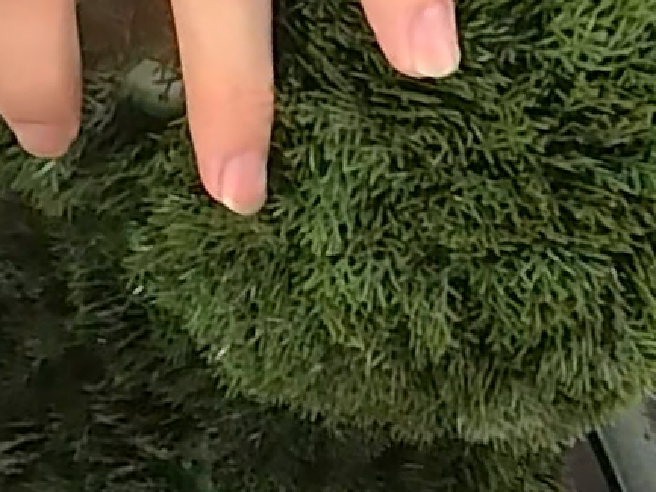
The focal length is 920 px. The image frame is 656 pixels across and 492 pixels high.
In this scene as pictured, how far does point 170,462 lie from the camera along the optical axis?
289 millimetres

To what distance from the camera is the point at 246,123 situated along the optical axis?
0.177m

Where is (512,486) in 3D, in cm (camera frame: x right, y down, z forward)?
(6.2, 8.1, 30.8)

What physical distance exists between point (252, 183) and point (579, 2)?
0.237ft

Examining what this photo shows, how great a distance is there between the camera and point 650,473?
0.345 m

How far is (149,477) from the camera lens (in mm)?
290

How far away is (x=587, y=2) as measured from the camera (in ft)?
0.559

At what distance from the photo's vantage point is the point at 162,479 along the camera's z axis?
0.290m

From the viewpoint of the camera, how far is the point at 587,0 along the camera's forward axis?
17.0 cm

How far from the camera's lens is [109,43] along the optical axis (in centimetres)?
18.9

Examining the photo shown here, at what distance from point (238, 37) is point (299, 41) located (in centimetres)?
1.4

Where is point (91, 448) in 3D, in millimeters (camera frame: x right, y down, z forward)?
(-72, 62, 291)

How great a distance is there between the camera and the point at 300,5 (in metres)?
0.175

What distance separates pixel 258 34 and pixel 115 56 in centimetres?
3.8

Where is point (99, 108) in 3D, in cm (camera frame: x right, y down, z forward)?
(-4.9, -3.0, 20.2)
